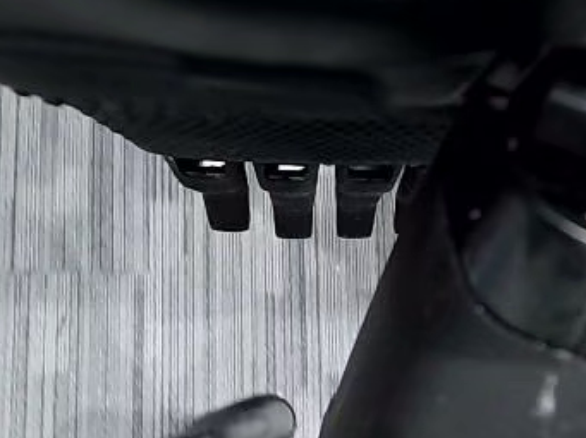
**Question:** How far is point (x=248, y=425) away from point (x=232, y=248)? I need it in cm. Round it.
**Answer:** 21 centimeters

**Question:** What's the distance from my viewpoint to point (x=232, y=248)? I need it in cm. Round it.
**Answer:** 63 centimeters

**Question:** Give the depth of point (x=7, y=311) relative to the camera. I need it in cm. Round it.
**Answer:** 59 centimeters

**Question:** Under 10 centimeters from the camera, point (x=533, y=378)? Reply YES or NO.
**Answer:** YES

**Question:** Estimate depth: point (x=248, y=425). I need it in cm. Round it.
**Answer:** 55 centimeters

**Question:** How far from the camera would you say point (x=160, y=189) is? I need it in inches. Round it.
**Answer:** 25 inches

